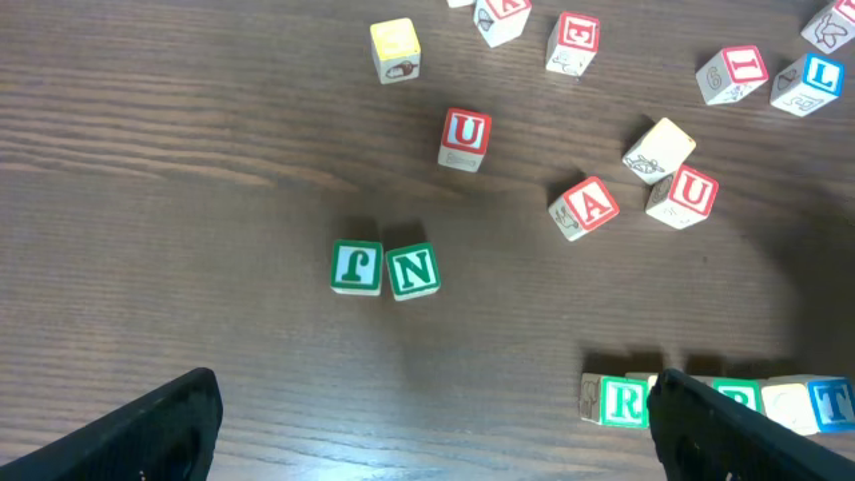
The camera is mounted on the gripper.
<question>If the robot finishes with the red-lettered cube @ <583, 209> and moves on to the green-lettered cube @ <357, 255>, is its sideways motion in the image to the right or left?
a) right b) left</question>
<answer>b</answer>
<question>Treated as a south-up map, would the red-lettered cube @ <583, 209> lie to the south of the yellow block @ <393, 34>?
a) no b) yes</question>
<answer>a</answer>
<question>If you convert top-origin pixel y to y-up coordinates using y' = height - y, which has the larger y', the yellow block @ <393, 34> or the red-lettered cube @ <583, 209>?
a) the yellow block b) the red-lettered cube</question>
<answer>a</answer>
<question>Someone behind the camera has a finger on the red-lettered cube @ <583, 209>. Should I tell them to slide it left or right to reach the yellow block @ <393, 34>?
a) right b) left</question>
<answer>b</answer>
